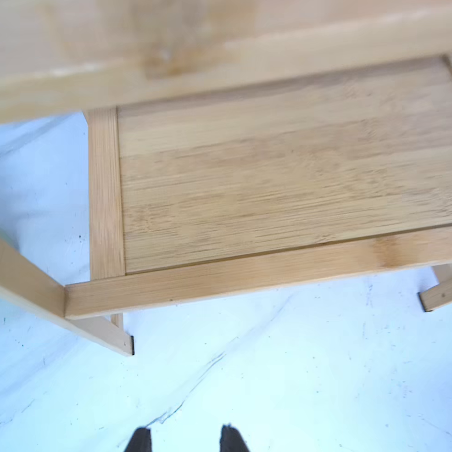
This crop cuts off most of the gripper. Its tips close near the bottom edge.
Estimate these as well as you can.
What left/right and up/down correction puts the bottom tier at pixel column 304, row 180 dead ahead of the jaws?
Move 0.079 metres to the right and 0.044 metres up.
How far forward must the end effector still travel before its fingertips draw level with the bottom tier at pixel column 304, row 180?
Roughly 0.153 metres.
